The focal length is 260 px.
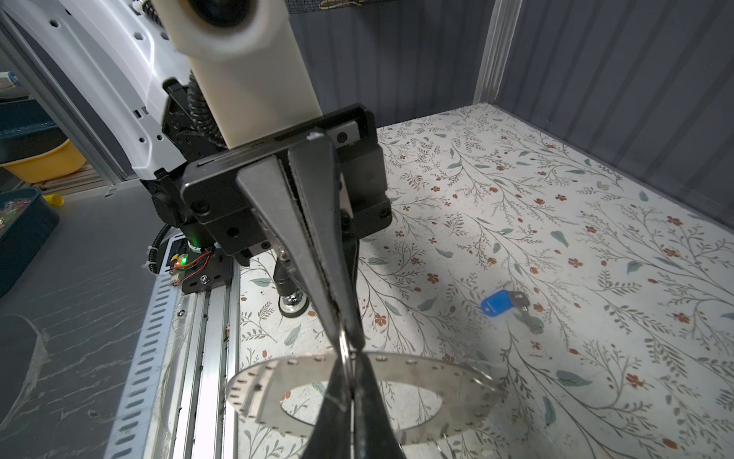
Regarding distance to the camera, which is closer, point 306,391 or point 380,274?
point 306,391

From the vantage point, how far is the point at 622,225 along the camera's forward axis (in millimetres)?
400

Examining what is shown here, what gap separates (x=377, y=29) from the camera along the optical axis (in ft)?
1.984

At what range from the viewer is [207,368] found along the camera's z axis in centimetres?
31.0

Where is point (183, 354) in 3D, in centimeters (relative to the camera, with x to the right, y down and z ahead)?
(-21.2, 15.3, 32.1)

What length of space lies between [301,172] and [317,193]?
0.013m

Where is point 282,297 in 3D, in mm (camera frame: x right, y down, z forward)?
(-97, 95, 351)

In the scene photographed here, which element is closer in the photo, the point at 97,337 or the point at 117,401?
the point at 117,401

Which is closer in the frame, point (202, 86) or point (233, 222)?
point (202, 86)

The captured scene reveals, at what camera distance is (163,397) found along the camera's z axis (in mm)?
290

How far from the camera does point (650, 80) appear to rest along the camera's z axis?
448mm

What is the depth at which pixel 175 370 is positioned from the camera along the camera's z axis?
31.0cm

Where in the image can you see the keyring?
(437, 369)

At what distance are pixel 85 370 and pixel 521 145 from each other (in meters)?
0.830

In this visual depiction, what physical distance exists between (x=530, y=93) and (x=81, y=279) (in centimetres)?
101.6

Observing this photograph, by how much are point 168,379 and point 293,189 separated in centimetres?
32.3

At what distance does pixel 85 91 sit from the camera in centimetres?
28.0

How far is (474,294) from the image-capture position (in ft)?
1.127
